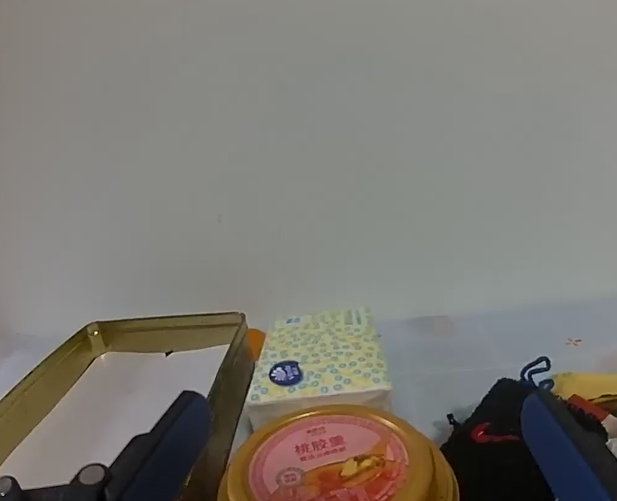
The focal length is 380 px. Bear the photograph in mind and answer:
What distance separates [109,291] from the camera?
43.5 cm

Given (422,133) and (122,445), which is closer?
(122,445)

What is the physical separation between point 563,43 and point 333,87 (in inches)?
10.93

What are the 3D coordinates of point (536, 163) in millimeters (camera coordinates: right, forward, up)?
(249, 357, 104)

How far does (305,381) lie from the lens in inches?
8.90

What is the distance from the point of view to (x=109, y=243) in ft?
1.381

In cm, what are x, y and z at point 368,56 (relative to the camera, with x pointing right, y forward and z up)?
(5.5, 35.1, 20.3)

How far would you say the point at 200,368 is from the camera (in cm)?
32.7

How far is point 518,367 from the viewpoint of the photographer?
28.7 cm

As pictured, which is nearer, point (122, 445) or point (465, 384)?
point (122, 445)

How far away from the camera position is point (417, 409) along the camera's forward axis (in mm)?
255

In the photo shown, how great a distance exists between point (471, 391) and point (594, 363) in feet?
0.440

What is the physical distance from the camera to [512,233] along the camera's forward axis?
1.244ft

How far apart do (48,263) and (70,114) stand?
7.83 inches

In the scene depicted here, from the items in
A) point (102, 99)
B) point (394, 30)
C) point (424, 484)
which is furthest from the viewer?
point (102, 99)

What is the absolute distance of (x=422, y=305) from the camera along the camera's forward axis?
0.409 m

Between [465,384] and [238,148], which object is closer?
[465,384]

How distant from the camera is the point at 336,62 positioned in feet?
1.166

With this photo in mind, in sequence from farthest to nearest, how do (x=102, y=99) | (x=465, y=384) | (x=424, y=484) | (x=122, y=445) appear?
(x=102, y=99), (x=465, y=384), (x=122, y=445), (x=424, y=484)

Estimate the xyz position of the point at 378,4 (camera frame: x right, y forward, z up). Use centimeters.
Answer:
(6.2, 33.4, 26.4)

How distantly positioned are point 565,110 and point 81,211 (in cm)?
59.1

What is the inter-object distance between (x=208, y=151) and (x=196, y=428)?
1.112 feet

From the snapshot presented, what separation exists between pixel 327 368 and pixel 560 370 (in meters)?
0.217
